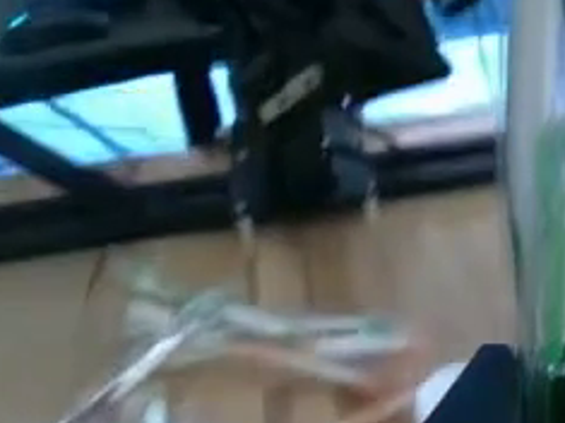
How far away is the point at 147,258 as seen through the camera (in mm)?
667

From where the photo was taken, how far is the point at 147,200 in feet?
2.307

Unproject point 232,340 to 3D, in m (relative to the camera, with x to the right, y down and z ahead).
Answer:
(-0.030, 0.084, 0.529)

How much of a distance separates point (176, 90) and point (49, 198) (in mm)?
336

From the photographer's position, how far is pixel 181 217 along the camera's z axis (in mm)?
689

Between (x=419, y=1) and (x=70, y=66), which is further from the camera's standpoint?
(x=70, y=66)

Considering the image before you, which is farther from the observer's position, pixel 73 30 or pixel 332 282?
pixel 73 30

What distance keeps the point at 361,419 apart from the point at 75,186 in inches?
13.35

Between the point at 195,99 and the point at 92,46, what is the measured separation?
13.1cm

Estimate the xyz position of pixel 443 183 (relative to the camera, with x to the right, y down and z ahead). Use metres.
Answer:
(0.143, -0.025, 0.684)

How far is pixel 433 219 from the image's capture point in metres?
0.645

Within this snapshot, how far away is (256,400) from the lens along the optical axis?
48.9cm

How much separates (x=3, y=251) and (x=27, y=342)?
13.1cm

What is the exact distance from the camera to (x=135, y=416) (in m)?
0.487

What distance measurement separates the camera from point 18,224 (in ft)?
2.346

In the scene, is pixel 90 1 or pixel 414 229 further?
pixel 90 1

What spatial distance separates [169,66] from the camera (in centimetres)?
102.4

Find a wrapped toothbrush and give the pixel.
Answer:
(542, 118)
